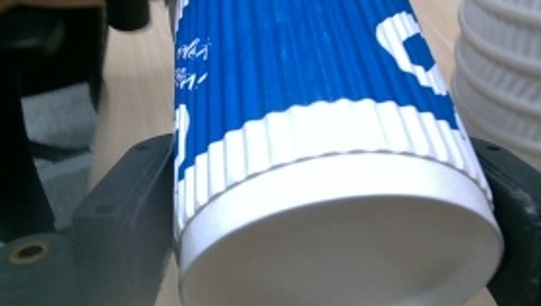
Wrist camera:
**Question:** What's the camera's distance to the cup located at (x=322, y=146), in metres?
**Answer:** 0.053m

**Question:** What's the camera's distance to the spot at (x=68, y=155), in metres?
**Answer:** 1.157m

**Question:** What's the camera's distance to the spot at (x=68, y=161), in metres?
**Answer:** 1.168m

